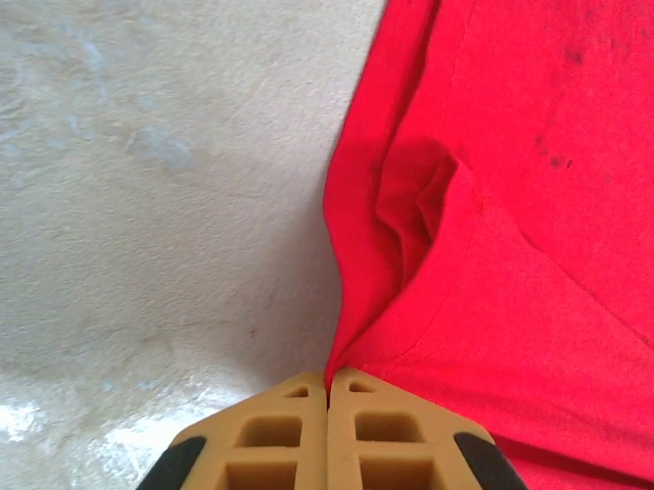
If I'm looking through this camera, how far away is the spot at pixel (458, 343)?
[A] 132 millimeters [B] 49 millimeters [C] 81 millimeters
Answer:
[A] 132 millimeters
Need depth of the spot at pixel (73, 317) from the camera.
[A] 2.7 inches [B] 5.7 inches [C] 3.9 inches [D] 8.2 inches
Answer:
[C] 3.9 inches
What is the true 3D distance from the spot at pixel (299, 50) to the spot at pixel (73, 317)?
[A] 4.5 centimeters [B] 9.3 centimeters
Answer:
[B] 9.3 centimeters
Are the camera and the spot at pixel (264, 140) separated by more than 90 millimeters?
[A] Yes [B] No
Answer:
[A] Yes
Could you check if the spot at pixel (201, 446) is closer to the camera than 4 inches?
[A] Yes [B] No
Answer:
[A] Yes
